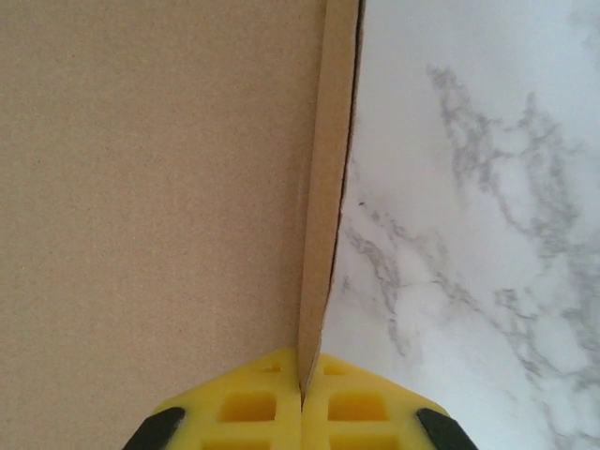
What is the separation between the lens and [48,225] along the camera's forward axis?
15.7 centimetres

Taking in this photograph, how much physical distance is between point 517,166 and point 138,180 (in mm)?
184

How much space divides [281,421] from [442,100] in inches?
6.73

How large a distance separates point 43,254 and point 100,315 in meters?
0.036

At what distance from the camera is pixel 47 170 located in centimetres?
15.6

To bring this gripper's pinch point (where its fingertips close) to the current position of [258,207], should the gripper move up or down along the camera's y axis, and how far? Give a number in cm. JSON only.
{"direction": "up", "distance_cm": 4.5}

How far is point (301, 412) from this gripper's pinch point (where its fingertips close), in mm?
31

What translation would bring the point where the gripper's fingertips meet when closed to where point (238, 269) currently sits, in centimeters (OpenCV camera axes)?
(-2.7, -1.8, 6.8)

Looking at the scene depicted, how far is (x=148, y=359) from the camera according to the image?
0.161 metres

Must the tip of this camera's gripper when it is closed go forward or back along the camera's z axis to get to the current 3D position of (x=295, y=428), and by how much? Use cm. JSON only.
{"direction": "back", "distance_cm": 3.5}

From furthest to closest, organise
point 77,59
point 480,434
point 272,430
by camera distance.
1. point 480,434
2. point 77,59
3. point 272,430

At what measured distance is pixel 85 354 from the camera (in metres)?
0.160

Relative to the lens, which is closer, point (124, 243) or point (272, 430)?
point (272, 430)

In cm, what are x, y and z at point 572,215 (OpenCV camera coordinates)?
(14.5, -0.7, 19.4)

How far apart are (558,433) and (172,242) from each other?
0.223 metres

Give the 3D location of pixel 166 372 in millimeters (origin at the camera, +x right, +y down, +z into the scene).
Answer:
(-59, 64, 162)

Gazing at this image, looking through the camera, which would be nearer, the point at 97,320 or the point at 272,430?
the point at 272,430

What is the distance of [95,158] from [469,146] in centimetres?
17.5

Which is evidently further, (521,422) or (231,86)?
(521,422)

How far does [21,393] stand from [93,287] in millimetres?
56

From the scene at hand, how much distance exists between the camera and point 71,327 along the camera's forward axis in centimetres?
15.9

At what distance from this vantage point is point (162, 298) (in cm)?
16.0

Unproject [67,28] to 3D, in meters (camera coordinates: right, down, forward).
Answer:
(-0.097, -0.084, 0.154)

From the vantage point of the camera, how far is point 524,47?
188mm

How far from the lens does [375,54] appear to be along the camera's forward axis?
0.579 ft

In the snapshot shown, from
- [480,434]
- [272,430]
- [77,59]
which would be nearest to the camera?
[272,430]

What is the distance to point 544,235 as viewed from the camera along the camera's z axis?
0.630 ft
